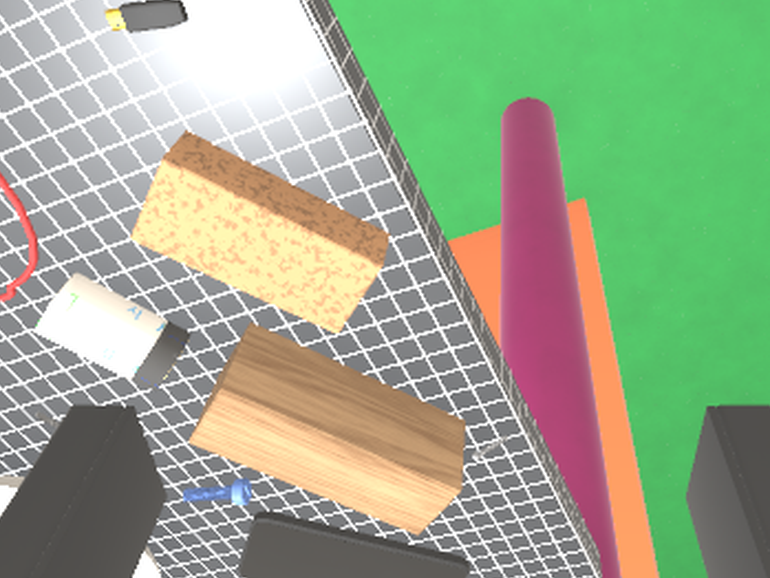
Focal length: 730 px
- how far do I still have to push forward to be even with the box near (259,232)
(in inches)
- 7.0 in
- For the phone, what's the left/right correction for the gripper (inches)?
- left by 2.9 in
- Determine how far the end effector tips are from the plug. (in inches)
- 9.2 in
